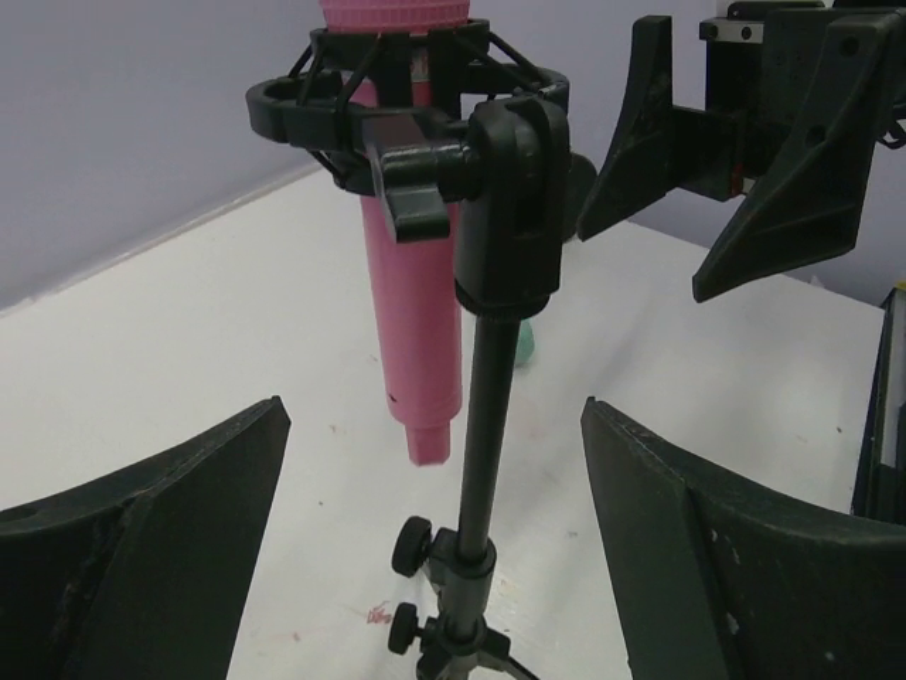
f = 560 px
Moving forward 0.9 inches along where it's aimed, does the hand stay short of the pink microphone?
Answer: yes
Work out how far left or right the pink microphone is from the claw. Measure in inches.
Answer: 0.3 inches left.
